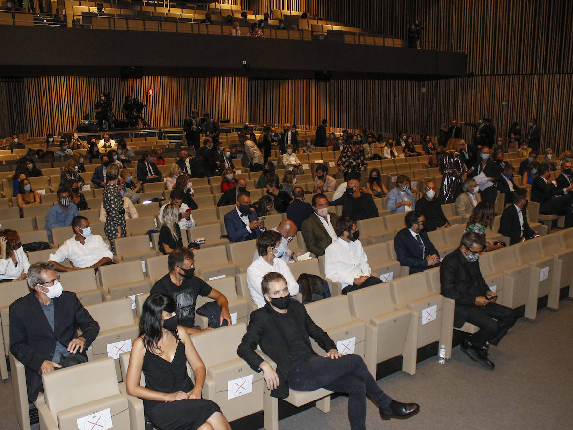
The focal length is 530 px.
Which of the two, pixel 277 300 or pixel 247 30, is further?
pixel 247 30

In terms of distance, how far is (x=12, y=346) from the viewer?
349 cm

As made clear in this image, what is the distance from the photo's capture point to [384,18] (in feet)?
62.1

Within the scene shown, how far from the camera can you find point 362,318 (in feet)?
14.2

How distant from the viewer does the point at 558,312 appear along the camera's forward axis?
5.91 metres

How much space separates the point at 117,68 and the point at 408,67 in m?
8.55

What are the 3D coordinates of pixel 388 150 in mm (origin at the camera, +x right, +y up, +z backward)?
(2467, 1569, -12909)

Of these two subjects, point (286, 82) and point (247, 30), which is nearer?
point (247, 30)

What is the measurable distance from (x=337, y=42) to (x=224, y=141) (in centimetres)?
446

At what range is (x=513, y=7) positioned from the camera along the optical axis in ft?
50.0

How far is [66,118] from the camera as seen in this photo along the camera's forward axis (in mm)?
16872

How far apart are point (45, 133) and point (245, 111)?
7.50m

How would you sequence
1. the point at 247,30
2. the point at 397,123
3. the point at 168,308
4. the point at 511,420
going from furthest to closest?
1. the point at 397,123
2. the point at 247,30
3. the point at 511,420
4. the point at 168,308

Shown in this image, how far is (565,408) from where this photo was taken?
401 centimetres

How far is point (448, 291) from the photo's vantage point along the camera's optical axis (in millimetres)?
4761

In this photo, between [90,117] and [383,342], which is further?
[90,117]

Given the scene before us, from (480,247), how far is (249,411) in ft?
8.09

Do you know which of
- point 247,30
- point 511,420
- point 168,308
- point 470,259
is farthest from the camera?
point 247,30

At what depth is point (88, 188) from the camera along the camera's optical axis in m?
8.63

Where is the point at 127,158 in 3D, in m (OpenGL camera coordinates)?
(-3.38, 1.19, -11.18)

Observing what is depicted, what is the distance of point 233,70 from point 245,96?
6.46 m

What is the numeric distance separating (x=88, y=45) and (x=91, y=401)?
10.8 m

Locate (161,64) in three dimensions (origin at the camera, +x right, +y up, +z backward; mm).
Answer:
(-3075, 3692, -12948)
